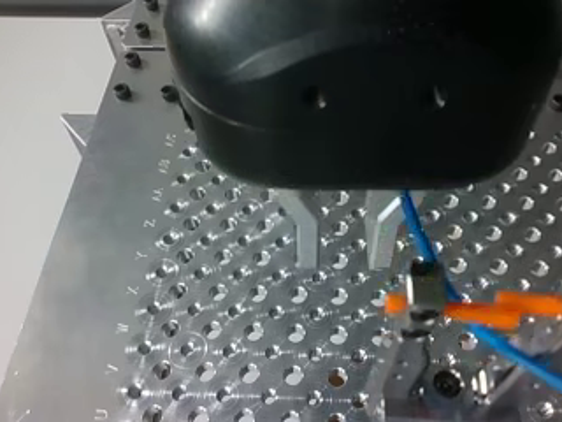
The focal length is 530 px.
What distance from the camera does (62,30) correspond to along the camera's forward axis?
1.476 feet

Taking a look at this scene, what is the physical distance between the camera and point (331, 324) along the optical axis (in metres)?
0.253

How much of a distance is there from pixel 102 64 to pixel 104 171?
0.146m

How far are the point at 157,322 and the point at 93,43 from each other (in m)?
0.275

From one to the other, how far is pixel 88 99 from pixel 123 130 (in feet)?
0.281

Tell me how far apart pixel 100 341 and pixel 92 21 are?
0.304 metres

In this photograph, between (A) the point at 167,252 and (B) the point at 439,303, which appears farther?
(A) the point at 167,252

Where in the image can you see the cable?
(425,241)

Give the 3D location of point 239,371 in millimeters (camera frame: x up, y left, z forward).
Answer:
(-74, 19, 243)

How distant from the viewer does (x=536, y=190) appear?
0.291 meters

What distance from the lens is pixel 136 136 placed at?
1.078 feet

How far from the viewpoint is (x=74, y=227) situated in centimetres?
29.3

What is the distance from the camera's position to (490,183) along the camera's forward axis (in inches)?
11.57

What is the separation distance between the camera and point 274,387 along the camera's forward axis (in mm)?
239

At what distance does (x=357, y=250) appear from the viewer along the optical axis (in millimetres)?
274

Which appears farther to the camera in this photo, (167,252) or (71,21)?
(71,21)

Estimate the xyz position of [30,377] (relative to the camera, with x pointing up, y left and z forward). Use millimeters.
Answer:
(-76, 114, 248)

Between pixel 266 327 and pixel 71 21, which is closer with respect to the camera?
pixel 266 327
